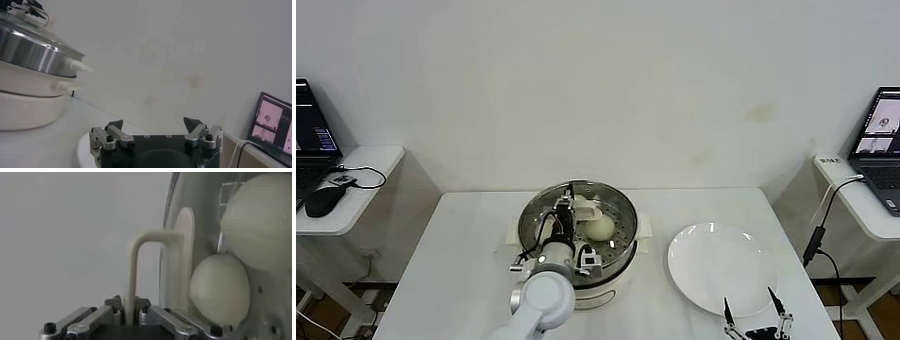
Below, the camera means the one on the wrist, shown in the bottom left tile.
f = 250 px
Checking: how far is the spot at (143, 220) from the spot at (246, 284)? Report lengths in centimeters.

26.7 cm

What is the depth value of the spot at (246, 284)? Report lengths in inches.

10.5 in

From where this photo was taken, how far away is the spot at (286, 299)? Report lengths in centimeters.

23.0 cm

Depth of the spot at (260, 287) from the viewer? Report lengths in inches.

10.2 in

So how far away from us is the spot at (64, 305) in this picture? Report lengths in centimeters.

49.3 cm

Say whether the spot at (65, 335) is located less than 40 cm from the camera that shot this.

yes

